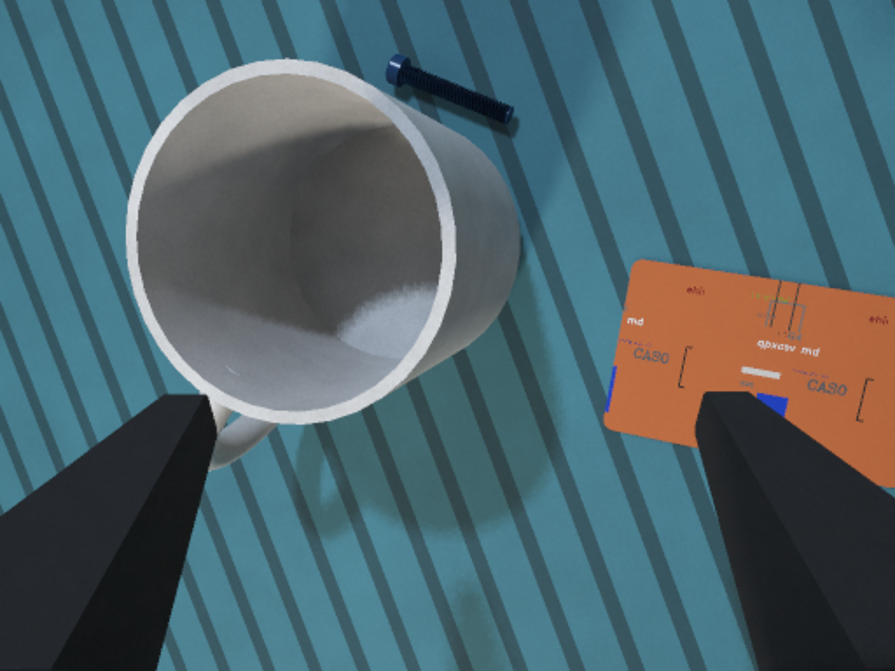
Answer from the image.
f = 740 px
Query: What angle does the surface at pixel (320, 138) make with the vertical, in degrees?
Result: 0
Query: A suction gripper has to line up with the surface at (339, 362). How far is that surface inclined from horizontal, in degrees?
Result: 90
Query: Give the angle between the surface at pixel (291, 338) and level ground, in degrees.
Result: 90
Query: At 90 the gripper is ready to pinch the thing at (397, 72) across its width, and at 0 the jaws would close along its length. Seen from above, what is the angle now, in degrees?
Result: 24
